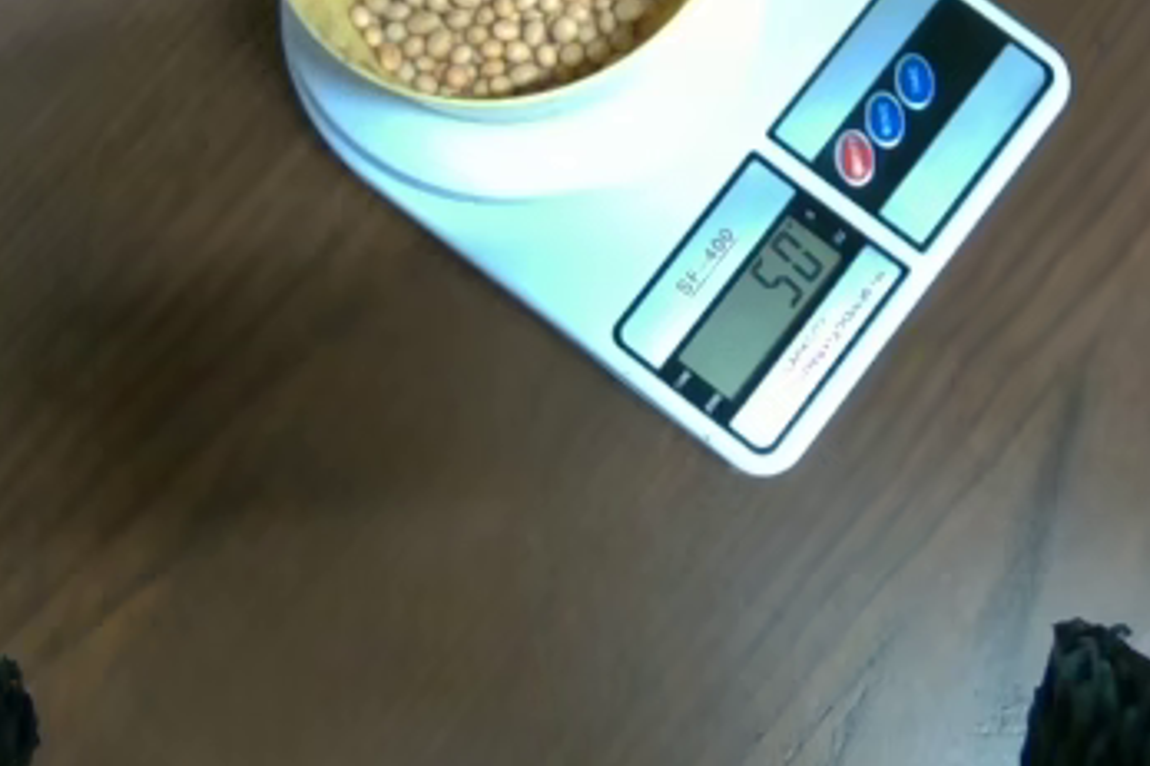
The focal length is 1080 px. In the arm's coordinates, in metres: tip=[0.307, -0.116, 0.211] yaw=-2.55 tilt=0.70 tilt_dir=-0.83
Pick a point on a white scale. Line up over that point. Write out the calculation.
White scale: at (730, 217)
Spot straight below the gripper: (624, 623)
Offset right in the image ≈ 0.032 m
Offset up in the image ≈ 0.111 m
Image right, in the arm's axes = (cos(yaw), sin(yaw)) = (cos(-2.55), sin(-2.55)) = (-0.830, -0.558)
Image up, in the arm's axes = (-sin(yaw), cos(yaw)) = (0.558, -0.830)
Move = offset right × image right + offset up × image up = 0.032 × (-0.830, -0.558) + 0.111 × (0.558, -0.830) = (0.035, -0.110) m
Target = tip + move = (0.307, -0.116) + (0.035, -0.110) = (0.342, -0.226) m
Distance to move = √(0.035² + (-0.110)²) = 0.115 m
Lined up already (within 0.02 m)? 0.115 ≥ 0.02, so no
